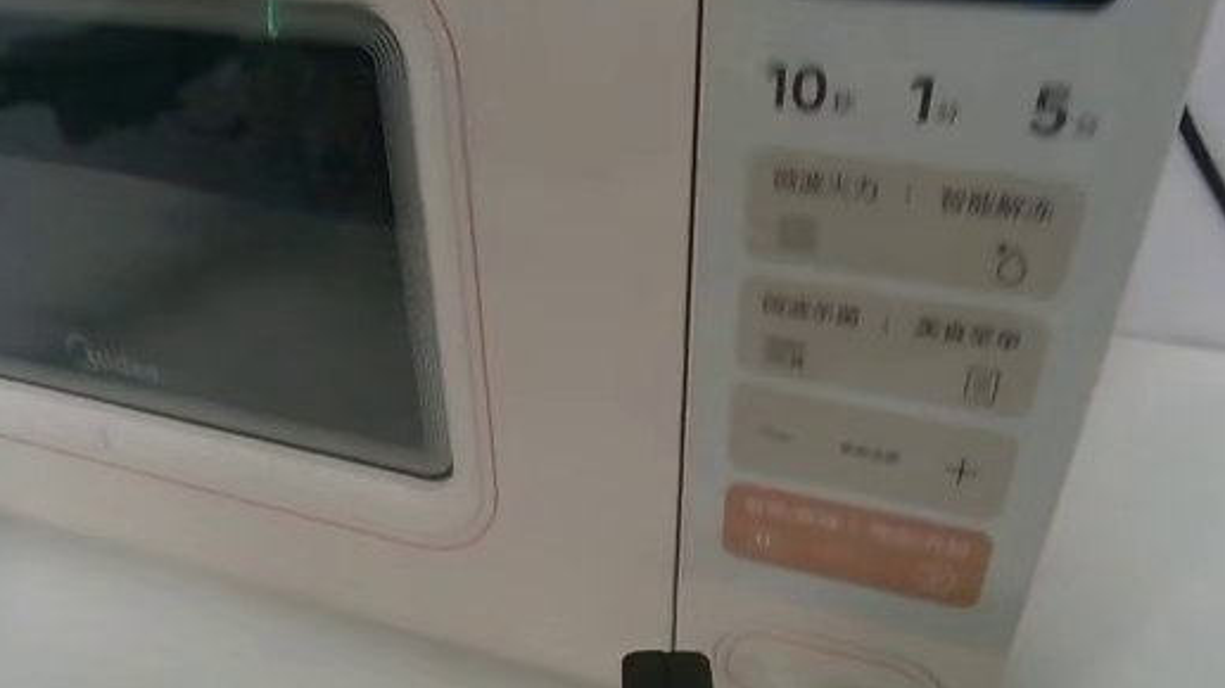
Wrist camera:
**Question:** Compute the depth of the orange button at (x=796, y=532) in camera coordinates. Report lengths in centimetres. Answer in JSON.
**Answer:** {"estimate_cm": 21.7}

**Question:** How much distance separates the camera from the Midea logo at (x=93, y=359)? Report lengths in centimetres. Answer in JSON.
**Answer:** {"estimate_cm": 28.2}

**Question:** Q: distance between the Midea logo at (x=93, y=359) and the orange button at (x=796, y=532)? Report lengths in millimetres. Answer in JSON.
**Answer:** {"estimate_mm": 215}

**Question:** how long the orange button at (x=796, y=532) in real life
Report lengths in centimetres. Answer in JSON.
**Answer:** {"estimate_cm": 5.9}

